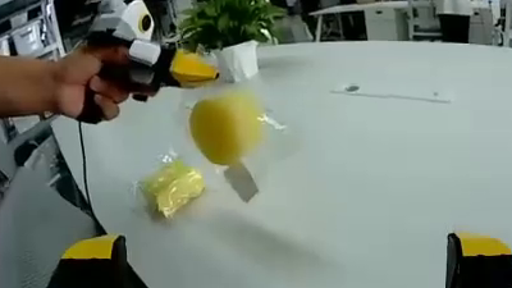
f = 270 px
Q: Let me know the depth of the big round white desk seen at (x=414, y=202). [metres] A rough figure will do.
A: I'd say 0.29 m.
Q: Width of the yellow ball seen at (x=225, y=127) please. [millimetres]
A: I'd say 80 mm.
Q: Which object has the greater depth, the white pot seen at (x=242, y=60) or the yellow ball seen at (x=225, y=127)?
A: My answer is the white pot.
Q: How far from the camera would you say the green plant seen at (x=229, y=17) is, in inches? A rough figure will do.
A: 32 in or so.
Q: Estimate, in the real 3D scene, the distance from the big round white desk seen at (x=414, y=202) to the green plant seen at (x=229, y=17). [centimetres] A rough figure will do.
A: About 76 cm.
